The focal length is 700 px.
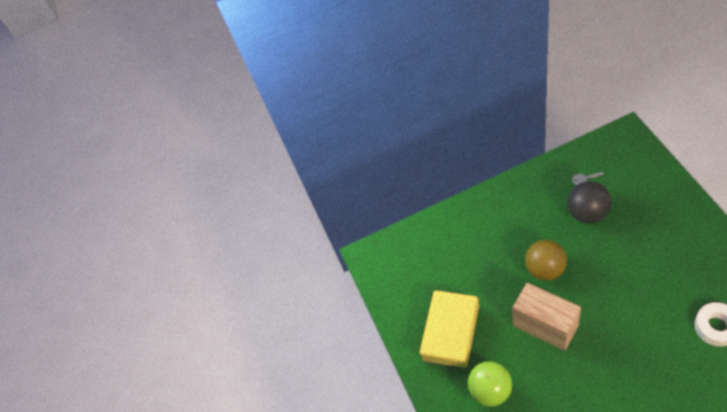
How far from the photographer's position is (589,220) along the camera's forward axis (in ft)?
3.76

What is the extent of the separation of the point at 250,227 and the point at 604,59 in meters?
1.22

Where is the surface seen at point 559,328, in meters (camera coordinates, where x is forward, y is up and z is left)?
(1.019, -0.182, -0.290)

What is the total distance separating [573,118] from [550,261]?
1.09 meters

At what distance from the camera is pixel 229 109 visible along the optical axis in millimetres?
2382

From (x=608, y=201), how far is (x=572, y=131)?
963 mm

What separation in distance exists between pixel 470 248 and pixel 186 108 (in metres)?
1.51

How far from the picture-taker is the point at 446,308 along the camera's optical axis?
1111 millimetres

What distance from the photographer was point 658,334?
1.05 m

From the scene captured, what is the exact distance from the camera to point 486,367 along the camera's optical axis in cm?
102.2

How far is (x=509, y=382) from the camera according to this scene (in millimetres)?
1017

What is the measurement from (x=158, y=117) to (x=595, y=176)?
1.65 m

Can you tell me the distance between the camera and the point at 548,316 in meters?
1.03

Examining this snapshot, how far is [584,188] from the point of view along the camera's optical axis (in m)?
1.14

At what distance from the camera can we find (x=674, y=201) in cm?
117.4

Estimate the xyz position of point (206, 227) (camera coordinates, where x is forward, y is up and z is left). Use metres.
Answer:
(2.124, -0.066, 0.468)

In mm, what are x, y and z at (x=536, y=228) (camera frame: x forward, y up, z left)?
(1199, -40, -299)
